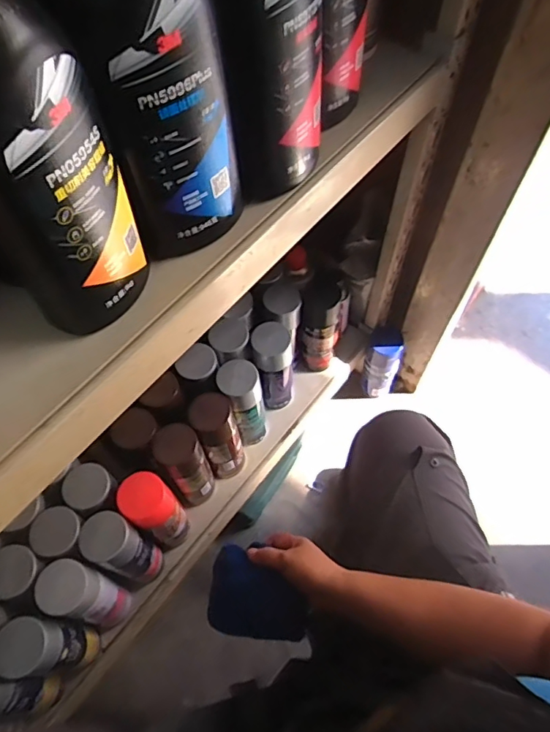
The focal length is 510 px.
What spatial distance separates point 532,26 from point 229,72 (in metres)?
0.34

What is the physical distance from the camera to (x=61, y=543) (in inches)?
25.49

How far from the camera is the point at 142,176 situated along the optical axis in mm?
350

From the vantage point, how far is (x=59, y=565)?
0.62 meters

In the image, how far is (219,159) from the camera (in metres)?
0.37

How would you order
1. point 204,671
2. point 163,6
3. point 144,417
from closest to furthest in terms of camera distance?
point 163,6
point 144,417
point 204,671

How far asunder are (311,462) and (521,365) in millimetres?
565

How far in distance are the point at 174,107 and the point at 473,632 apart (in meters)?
0.46

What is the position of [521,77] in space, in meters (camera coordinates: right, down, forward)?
(0.252, -0.295, 0.523)

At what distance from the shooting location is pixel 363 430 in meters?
0.62

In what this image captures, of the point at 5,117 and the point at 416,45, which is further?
the point at 416,45

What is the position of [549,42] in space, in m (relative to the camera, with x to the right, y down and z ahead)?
(0.261, -0.307, 0.486)

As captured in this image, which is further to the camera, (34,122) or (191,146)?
(191,146)

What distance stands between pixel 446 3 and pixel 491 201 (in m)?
0.25

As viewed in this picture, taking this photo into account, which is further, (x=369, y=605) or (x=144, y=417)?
(x=144, y=417)

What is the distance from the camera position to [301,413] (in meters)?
0.93

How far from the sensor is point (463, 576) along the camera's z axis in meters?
0.51

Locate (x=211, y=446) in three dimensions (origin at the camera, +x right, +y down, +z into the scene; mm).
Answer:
(-95, 120, 757)

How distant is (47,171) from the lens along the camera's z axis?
27.1 cm

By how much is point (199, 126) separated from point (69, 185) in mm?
102

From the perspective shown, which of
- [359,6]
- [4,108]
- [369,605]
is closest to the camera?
[4,108]

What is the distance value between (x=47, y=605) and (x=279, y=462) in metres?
0.46

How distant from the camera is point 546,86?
0.52m
